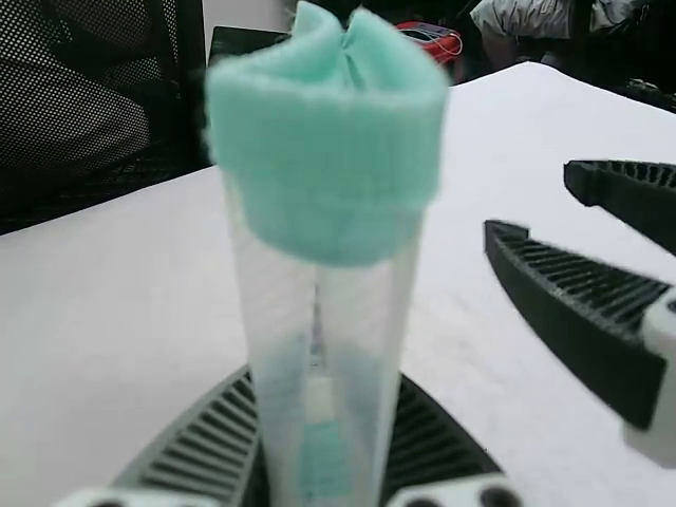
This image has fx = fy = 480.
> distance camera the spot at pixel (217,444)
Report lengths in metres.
Its depth is about 0.087 m.
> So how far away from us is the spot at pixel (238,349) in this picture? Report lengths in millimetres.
Estimated at 283 mm.
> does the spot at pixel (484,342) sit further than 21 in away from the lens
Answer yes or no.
No
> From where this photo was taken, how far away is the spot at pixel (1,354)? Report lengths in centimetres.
The spot at pixel (1,354) sits about 28.9 cm away.
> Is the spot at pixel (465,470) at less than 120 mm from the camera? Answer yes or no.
Yes
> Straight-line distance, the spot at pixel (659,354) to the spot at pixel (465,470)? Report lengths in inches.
My estimate is 1.9 in.
